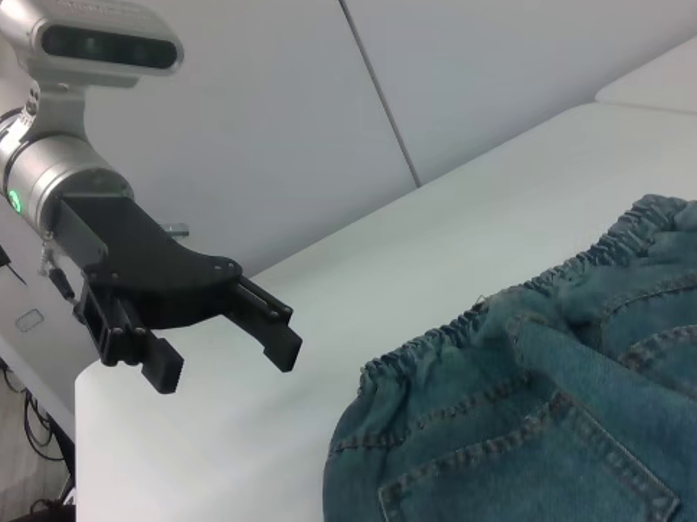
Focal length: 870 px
true distance the spot at (602,158) to the spot at (565,237) (cm) ... 14.6
the spot at (79,478) observed depth (cm) ... 64.5
the spot at (87,516) to the spot at (585,411) dist (cm) ... 34.6
